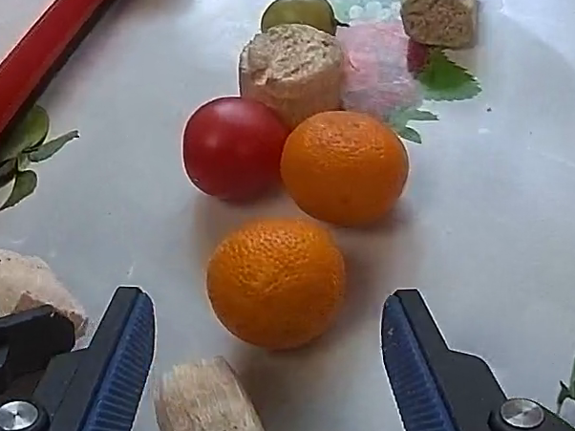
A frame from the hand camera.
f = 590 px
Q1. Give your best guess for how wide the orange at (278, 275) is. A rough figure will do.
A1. 34mm

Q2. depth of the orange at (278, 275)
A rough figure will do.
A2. 138mm

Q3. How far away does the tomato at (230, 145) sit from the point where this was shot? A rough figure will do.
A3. 176mm

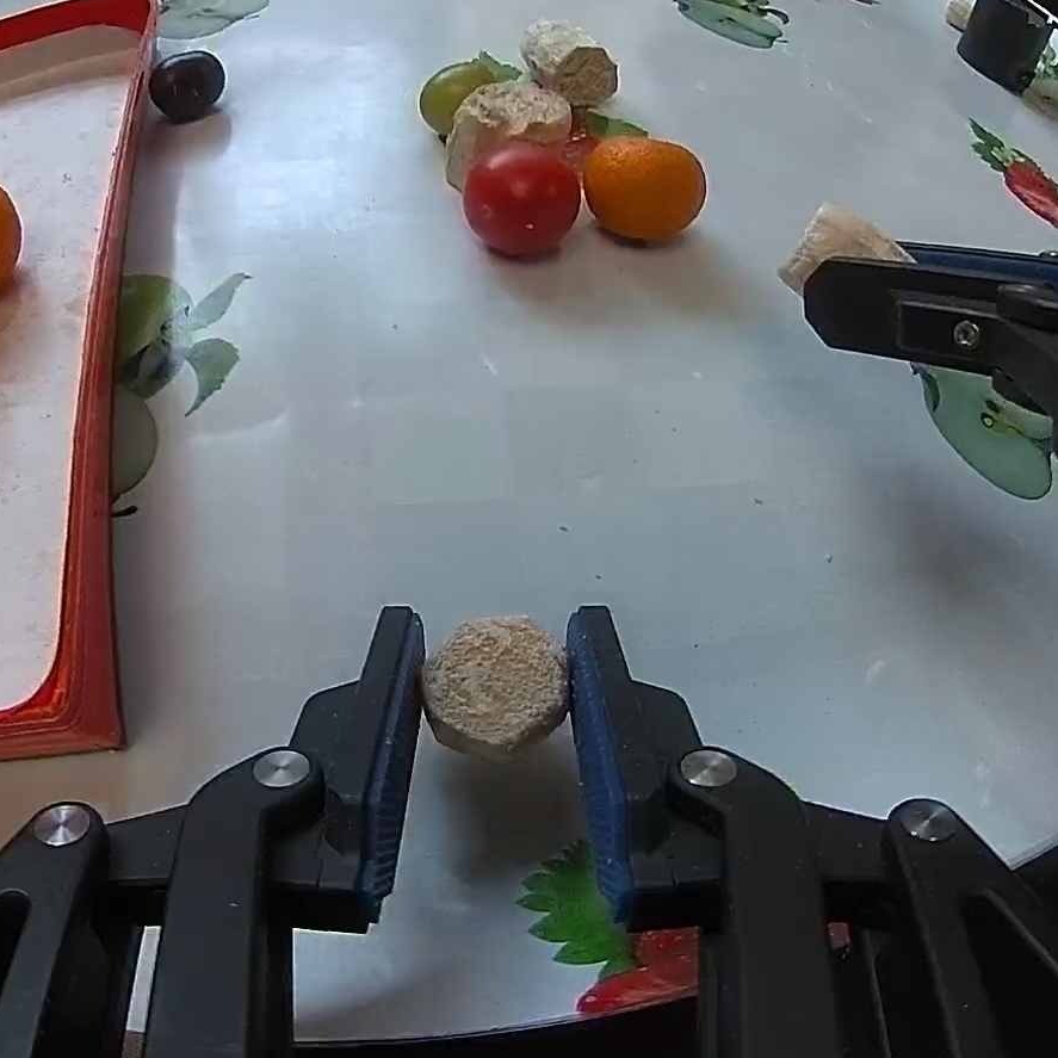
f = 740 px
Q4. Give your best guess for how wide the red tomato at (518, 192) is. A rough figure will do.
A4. 32mm

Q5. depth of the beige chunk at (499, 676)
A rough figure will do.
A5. 110mm

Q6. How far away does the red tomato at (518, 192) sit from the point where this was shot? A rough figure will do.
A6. 186mm

